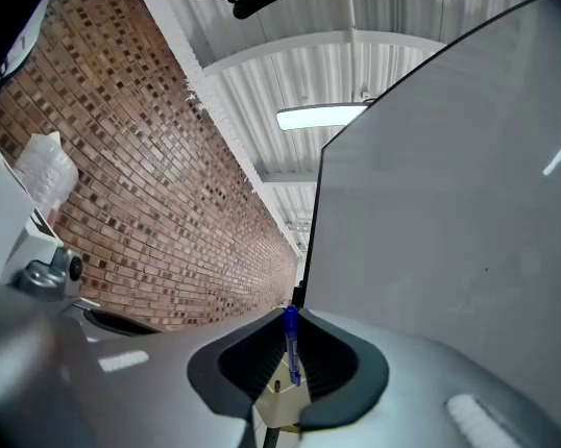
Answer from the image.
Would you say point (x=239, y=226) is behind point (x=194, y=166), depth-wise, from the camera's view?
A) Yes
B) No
A) Yes
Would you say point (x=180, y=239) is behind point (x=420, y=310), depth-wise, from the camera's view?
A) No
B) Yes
B) Yes
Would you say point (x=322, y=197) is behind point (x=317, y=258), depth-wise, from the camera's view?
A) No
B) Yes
B) Yes
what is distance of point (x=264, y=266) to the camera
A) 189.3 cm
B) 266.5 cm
B) 266.5 cm
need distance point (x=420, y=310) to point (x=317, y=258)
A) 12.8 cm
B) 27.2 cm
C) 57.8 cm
B) 27.2 cm
